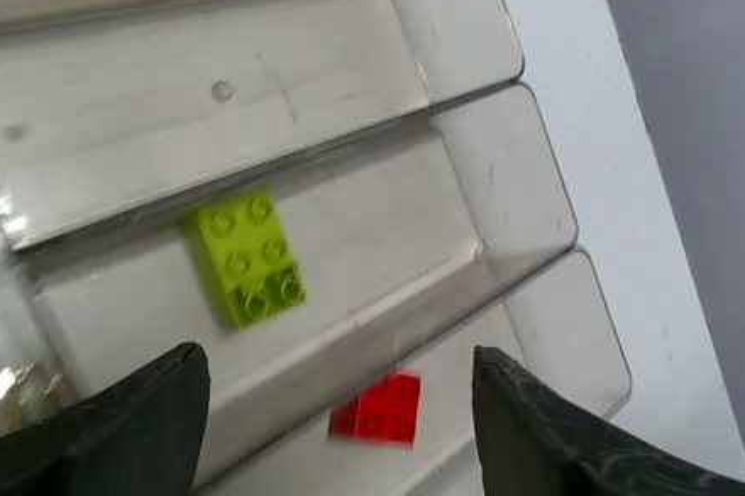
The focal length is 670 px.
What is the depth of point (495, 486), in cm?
12.1
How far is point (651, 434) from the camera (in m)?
0.42
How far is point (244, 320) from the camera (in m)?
0.25
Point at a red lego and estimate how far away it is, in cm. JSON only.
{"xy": [378, 408], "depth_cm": 27.1}
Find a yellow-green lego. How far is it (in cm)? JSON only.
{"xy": [248, 259], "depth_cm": 24.4}
